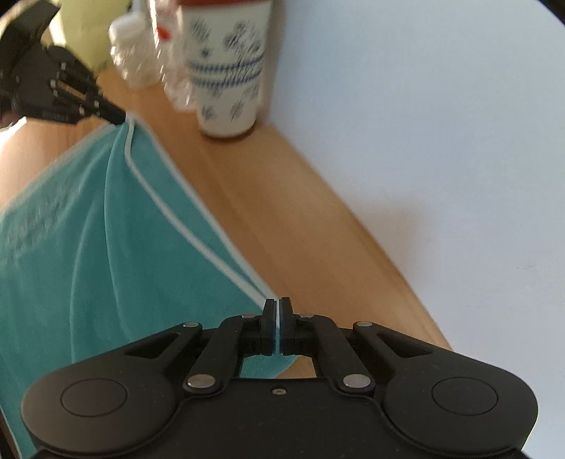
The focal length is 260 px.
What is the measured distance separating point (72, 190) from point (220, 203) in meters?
0.203

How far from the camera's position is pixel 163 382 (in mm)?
51

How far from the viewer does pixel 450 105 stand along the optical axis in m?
0.132

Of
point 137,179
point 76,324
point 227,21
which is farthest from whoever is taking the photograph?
point 137,179

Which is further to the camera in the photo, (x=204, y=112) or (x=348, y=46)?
(x=204, y=112)

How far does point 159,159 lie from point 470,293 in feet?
1.184

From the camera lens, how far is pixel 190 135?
302 millimetres

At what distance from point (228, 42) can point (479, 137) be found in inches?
7.87

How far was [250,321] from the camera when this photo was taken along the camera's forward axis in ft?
0.315

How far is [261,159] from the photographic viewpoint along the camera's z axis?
0.292 meters

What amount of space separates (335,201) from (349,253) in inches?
2.35

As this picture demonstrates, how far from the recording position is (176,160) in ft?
0.932

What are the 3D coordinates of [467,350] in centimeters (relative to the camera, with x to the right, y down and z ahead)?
(20.5, 12.2, 21.1)

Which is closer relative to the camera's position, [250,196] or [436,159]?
[436,159]

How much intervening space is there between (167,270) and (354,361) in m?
0.204

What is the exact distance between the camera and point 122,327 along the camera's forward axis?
0.197 metres

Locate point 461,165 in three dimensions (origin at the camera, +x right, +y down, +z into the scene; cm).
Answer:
(13.2, -5.3, 15.0)

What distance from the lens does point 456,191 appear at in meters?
0.165

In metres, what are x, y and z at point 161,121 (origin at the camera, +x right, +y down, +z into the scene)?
(-0.164, -0.162, 0.311)

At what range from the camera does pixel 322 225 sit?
0.859 feet

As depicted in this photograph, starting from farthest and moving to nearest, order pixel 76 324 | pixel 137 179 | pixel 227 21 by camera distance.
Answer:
pixel 137 179
pixel 76 324
pixel 227 21

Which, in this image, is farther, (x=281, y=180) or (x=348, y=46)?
(x=281, y=180)
